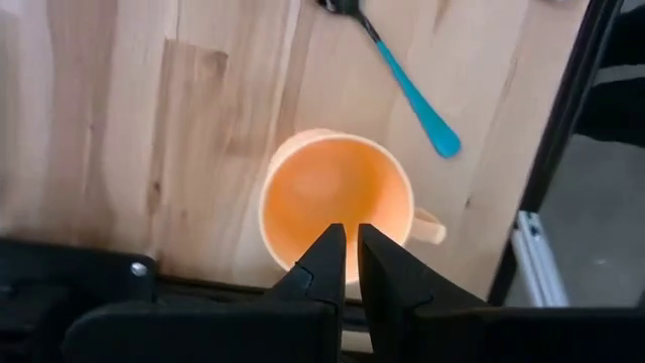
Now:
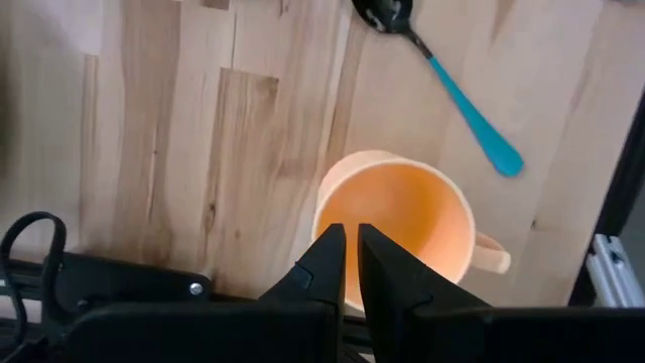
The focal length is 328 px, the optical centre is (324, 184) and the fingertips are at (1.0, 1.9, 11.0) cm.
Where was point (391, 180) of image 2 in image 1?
[338, 156]
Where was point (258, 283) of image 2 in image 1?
[206, 263]
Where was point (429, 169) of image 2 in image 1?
[373, 145]
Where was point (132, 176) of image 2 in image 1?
[64, 154]
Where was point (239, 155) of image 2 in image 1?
[185, 132]
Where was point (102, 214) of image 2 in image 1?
[28, 194]
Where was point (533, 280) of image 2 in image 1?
[465, 252]
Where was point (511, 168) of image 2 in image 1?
[449, 150]
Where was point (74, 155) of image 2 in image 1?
out of view
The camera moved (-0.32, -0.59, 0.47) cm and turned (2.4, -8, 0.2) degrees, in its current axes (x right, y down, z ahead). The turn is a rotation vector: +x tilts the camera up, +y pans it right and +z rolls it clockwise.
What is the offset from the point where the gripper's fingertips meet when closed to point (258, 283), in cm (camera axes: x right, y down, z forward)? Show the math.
In image 1: (206, 263)
Lens distortion: small
With the camera's turn undone = (206, 263) rotated by (-2.4, 8, -0.2) degrees = (255, 275)
Parallax in y = 275 - 283 = -8 px, too small to triangulate
Depth by eye ≈ 27.5 cm
Right of the camera = (x - centre x) * depth / focal length = (258 - 324) * 27.5 / 328 = -5.5 cm
Down from the camera = (y - centre y) * depth / focal length = (283 - 184) * 27.5 / 328 = 8.3 cm
Offset = (right, down, depth) - fingertips = (-5.5, 8.3, 27.5) - (1.0, 1.9, 11.0) = (-6.5, 6.4, 16.5) cm
Would the fingertips close on that exact spot? no
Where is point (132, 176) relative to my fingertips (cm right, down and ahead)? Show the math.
In image 1: (64, 154)
Lens distortion: small
With the camera's turn undone = (64, 154) rotated by (-2.4, 8, -0.2) degrees = (132, 171)
Parallax in y = 171 - 176 = -5 px, too small to triangulate
Depth by eye ≈ 25.6 cm
Right of the camera ≈ -15.2 cm
Down from the camera ≈ -0.6 cm
Offset = (right, down, depth) - fingertips = (-15.2, -0.6, 25.6) - (1.0, 1.9, 11.0) = (-16.2, -2.5, 14.6) cm
Would the fingertips close on that exact spot? no
